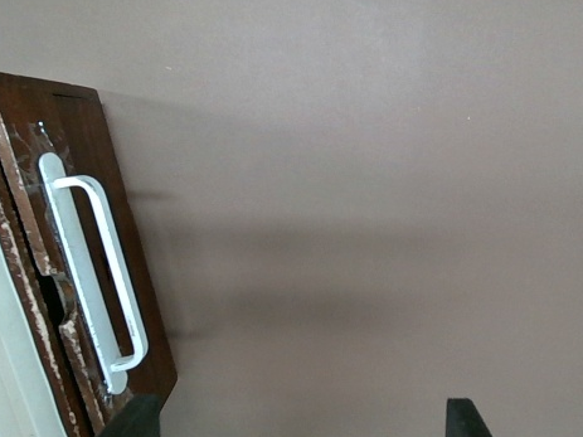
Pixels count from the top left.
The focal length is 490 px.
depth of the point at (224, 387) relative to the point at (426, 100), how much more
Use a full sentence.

The difference in camera distance, the point at (224, 387) minus the point at (426, 100), is 9.3 cm.

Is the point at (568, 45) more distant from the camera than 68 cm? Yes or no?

no

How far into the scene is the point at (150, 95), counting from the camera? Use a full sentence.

Relative to the camera, the point at (150, 95) sits at a depth of 54.4 cm.

